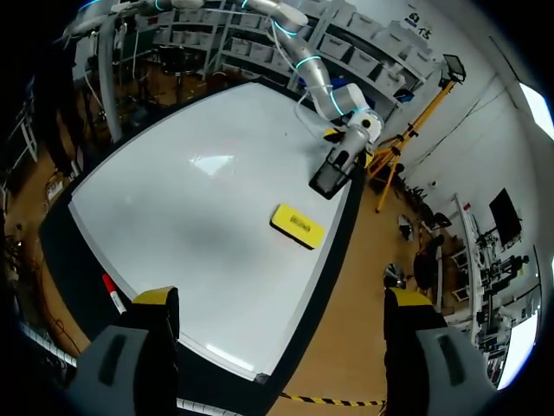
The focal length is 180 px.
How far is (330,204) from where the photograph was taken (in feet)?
1.517

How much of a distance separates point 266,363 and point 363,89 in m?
2.503

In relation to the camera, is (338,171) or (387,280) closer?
(338,171)

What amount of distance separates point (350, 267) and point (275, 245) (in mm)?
1190

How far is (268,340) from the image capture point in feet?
0.845

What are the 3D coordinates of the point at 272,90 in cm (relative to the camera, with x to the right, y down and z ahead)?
(-4.3, -56.2, 71.1)

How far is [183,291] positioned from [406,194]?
2.947m

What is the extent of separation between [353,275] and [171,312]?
1464mm

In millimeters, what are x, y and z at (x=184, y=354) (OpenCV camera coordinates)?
(-158, 232, 197)

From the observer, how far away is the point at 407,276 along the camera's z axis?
4.560ft

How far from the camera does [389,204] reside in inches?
78.03

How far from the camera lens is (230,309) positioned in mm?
265

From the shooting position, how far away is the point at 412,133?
4.331 ft

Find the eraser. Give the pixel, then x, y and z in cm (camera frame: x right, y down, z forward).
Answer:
(299, 225), at (3.5, 2.7, 36.6)

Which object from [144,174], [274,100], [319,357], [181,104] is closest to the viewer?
[144,174]

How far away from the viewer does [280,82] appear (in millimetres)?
1831

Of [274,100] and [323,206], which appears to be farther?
[274,100]

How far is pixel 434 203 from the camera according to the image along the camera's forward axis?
224.7 centimetres
